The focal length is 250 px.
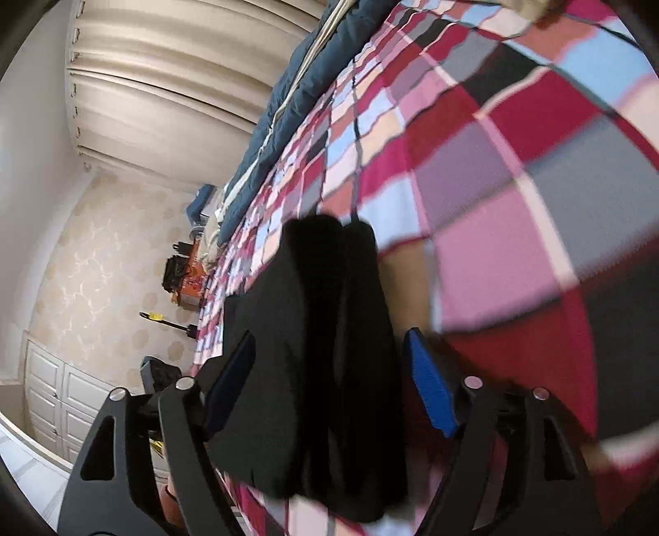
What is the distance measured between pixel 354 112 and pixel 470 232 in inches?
12.24

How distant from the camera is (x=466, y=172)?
13.0cm

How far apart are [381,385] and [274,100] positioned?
0.839 meters

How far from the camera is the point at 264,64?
1.081 meters

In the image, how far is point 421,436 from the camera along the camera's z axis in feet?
0.324

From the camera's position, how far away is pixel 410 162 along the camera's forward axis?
0.602 ft

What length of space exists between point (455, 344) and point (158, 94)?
1920 mm

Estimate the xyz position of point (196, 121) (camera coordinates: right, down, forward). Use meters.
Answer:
(-0.900, -0.979, 1.332)

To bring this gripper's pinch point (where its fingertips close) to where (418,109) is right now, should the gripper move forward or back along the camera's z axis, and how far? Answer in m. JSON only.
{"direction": "forward", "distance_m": 0.066}

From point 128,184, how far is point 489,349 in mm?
3013

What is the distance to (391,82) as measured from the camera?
0.870ft

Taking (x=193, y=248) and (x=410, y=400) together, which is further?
(x=193, y=248)

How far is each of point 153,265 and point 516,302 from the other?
2555 mm

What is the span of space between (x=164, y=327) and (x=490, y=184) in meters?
2.435

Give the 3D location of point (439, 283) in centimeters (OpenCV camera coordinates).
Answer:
(5.8, 0.9, 12.7)

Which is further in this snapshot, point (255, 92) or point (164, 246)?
point (164, 246)

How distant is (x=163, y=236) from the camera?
2.074 meters

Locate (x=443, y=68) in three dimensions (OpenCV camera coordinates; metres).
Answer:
(0.111, -0.196, 0.174)

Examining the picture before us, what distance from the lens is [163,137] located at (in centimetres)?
142.7

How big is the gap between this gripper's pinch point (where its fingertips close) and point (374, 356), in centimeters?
2.4

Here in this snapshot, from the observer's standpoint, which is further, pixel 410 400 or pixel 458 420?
pixel 410 400

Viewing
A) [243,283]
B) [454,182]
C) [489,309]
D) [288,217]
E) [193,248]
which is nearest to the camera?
[489,309]

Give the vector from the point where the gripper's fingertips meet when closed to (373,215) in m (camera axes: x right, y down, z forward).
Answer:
(0.035, -0.079, 0.078)

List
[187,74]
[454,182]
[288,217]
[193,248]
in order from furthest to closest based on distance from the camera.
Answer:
[193,248]
[187,74]
[288,217]
[454,182]

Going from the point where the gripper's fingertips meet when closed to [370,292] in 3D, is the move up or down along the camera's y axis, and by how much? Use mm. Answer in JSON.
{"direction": "up", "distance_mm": 22}

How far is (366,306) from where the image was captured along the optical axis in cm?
13.6

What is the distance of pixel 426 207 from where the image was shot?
15.4cm
